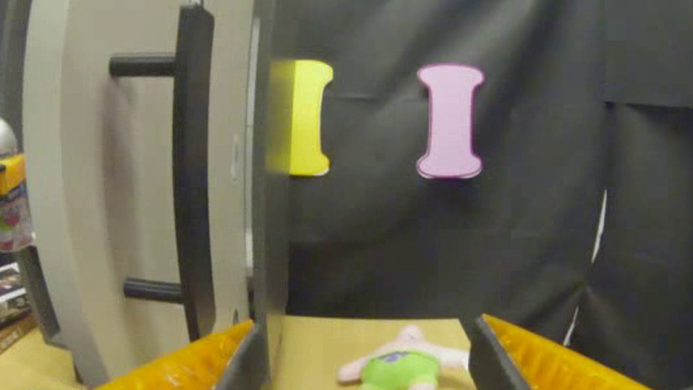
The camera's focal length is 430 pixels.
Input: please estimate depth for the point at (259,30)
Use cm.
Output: 43.1 centimetres
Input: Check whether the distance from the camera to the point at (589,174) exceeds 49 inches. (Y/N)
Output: N
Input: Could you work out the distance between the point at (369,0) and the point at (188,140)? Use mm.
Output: 1020 millimetres
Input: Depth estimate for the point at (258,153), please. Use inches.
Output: 18.0 inches
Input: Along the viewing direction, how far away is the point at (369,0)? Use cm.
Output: 97.9 centimetres
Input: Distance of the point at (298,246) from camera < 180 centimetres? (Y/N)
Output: Y
